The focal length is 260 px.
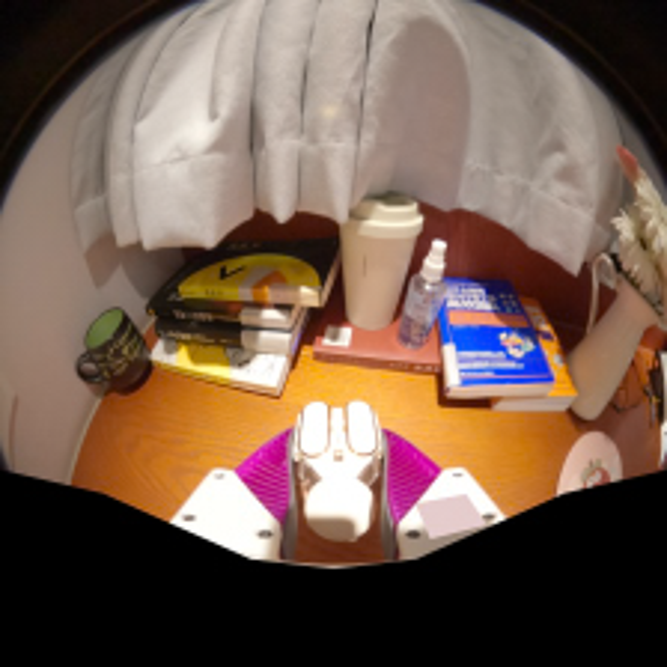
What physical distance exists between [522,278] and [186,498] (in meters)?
0.571

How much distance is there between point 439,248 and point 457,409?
0.184m

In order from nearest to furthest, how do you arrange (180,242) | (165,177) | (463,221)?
1. (165,177)
2. (180,242)
3. (463,221)

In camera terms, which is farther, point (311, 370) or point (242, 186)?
point (311, 370)

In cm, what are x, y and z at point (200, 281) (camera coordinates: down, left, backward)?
(-6.9, 18.0, -31.5)

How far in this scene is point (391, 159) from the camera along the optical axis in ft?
0.652

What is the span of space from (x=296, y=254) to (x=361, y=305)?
0.119m

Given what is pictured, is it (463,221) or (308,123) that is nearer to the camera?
(308,123)

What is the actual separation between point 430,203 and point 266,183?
0.192 metres

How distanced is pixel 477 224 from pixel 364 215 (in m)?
0.210

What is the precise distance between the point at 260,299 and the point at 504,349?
0.982ft

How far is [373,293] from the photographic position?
0.293m

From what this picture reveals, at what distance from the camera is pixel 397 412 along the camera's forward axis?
0.279 m

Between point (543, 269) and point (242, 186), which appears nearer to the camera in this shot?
point (242, 186)

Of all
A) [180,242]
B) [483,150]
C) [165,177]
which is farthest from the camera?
[483,150]

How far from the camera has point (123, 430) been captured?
0.240m

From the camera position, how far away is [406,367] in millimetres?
309

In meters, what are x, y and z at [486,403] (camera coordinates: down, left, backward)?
(0.089, -0.191, -0.277)

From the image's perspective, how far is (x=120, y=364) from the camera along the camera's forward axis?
250 mm

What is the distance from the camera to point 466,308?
13.01 inches

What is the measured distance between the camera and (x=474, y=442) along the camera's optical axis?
0.243m

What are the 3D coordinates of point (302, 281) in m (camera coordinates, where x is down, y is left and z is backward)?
(-0.059, 0.036, -0.294)

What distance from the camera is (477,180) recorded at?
0.844 feet
